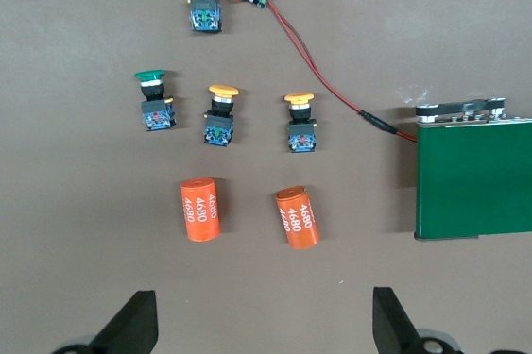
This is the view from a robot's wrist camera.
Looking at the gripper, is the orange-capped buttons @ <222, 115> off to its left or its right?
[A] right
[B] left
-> [B] left
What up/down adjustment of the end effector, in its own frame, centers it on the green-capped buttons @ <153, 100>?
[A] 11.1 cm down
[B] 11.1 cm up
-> [B] 11.1 cm up
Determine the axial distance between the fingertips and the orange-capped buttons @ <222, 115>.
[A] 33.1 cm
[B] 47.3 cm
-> [A] 33.1 cm
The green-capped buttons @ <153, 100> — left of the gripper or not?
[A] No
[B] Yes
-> [B] Yes
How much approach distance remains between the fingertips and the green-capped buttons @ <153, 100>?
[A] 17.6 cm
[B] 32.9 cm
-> [B] 32.9 cm
